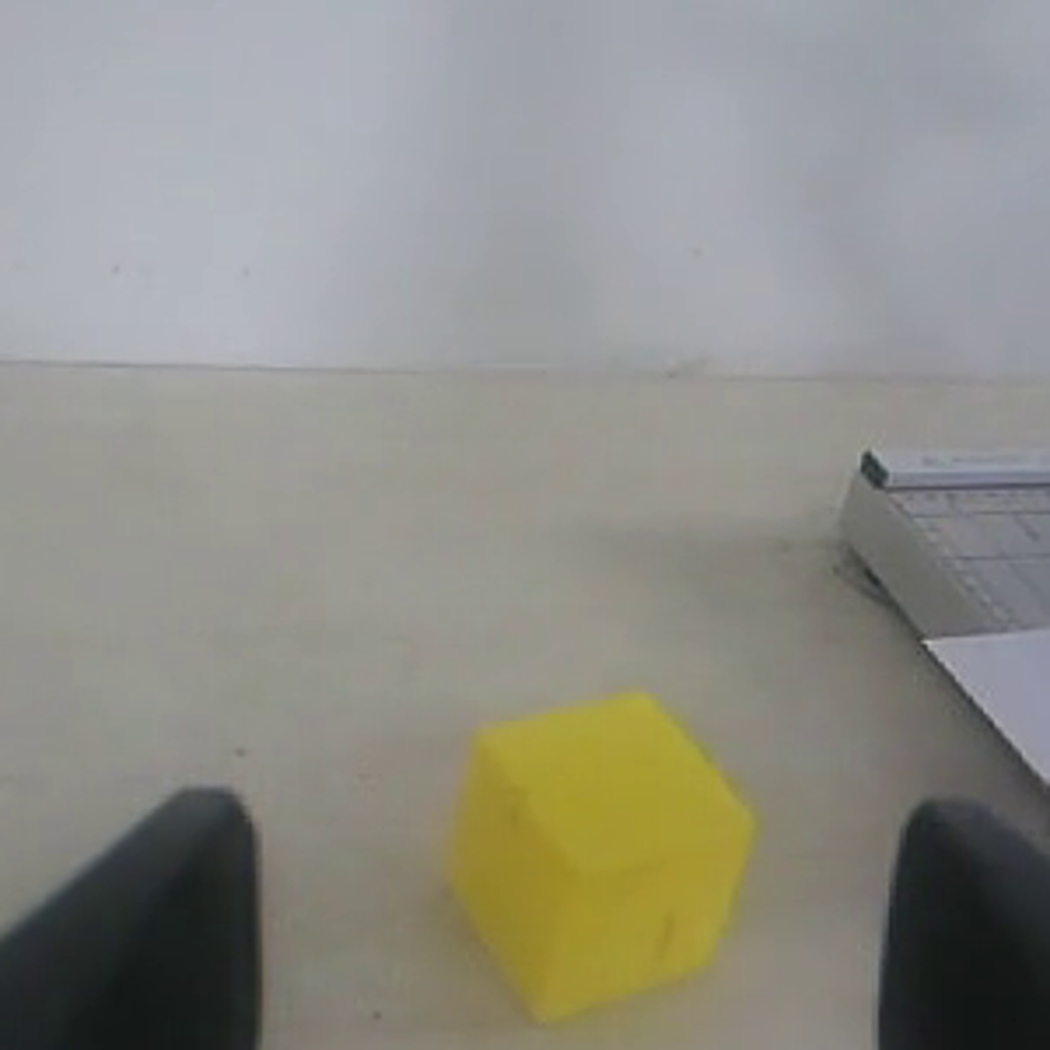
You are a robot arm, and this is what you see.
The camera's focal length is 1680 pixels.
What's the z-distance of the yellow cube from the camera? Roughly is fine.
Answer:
46 cm.
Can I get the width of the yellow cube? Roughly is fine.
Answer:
9 cm.
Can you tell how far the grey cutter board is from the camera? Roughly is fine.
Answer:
68 cm.
